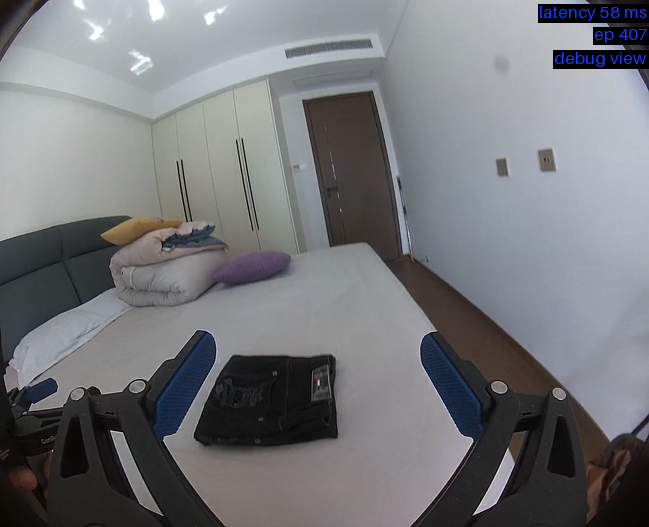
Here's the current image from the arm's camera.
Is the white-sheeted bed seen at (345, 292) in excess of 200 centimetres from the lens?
no

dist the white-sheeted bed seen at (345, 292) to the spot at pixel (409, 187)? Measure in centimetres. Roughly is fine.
234

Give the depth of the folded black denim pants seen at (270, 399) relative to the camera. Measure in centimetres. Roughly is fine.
42

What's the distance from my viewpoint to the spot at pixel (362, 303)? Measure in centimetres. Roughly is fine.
84

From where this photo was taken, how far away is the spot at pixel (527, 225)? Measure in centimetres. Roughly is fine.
102

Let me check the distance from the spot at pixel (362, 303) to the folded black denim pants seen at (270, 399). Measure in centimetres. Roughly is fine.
49

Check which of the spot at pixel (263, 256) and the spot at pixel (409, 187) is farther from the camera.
spot at pixel (409, 187)

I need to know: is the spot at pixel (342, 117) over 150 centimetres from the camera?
yes

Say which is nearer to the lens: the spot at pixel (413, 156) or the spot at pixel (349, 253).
spot at pixel (349, 253)

